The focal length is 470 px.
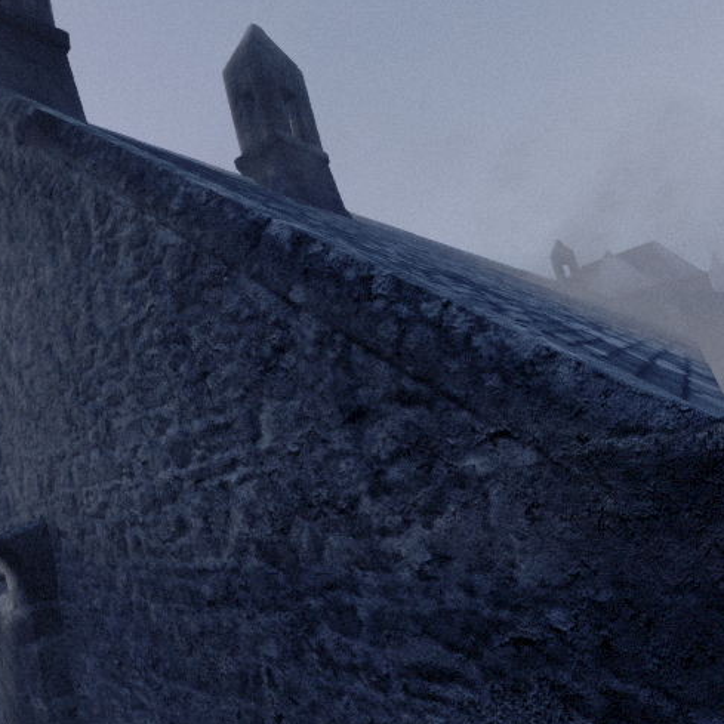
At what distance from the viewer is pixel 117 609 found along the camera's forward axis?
362 centimetres

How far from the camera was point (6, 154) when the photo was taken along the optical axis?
4.39m

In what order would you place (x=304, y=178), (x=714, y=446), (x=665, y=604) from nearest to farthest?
(x=714, y=446) → (x=665, y=604) → (x=304, y=178)

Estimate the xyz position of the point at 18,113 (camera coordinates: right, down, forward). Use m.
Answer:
(-3.29, -2.38, 4.27)

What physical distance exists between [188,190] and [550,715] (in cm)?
300

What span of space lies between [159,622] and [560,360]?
318 centimetres

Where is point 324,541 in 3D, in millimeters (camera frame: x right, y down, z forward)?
(-178, 831, 2224)

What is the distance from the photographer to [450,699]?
190cm

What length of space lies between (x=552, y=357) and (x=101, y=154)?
3.45 metres

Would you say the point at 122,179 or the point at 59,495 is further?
the point at 59,495

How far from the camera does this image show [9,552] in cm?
412

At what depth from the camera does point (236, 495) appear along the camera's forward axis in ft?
8.53

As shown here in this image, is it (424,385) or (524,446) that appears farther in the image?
(424,385)

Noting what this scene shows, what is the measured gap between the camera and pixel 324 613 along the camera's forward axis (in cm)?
227

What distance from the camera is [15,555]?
415 centimetres

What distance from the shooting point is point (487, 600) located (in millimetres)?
1763

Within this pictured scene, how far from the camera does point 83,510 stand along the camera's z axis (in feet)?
12.6

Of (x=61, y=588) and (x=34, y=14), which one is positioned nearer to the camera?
(x=61, y=588)

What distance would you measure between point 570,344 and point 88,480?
4.21m

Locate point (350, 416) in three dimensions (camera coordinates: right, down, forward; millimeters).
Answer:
(-56, 235, 2068)

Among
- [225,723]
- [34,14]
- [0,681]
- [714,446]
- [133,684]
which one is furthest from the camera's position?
[34,14]

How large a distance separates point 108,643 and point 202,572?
171 cm

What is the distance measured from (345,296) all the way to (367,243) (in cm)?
398
